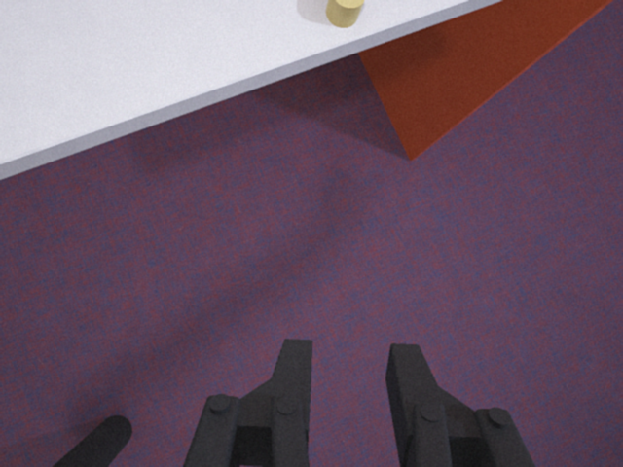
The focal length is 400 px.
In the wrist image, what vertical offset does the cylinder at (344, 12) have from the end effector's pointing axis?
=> Up by 9.9 cm
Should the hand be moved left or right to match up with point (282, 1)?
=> Left
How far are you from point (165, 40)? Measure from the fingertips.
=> 35.8 cm
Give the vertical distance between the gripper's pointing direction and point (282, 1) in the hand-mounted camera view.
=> Up by 10.9 cm
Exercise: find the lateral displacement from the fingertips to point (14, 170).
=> Left by 28.1 cm
